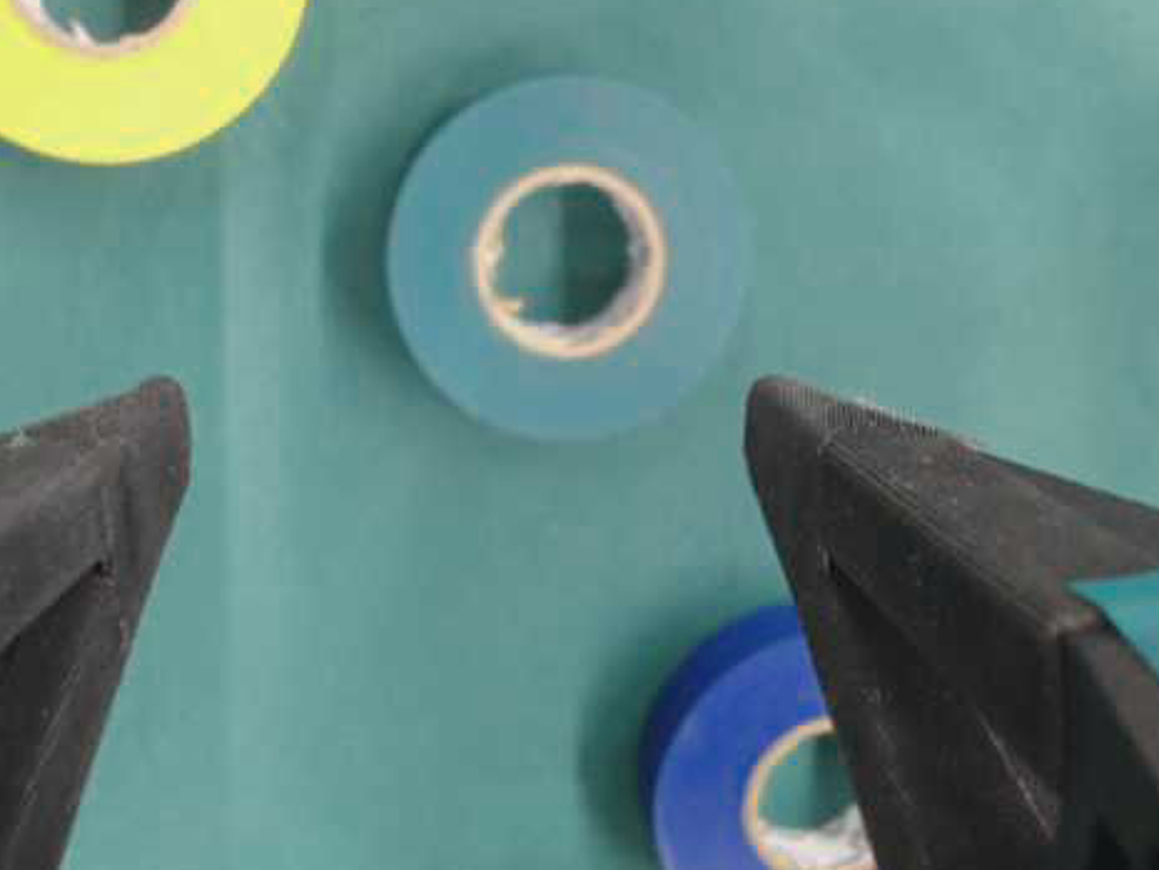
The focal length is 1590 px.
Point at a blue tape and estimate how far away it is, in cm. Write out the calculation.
Pixel: (542, 123)
Opposite edges: (568, 78), (568, 439)
Apparent size = 439 - 78 = 361 px
True size ≈ 7.1 cm
Distance from the camera = focal length · true size / apparent size = 1590 · 7.1 / 361 = 31.3 cm
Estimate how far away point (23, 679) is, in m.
0.136
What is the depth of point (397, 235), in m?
0.311
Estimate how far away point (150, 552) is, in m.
0.154
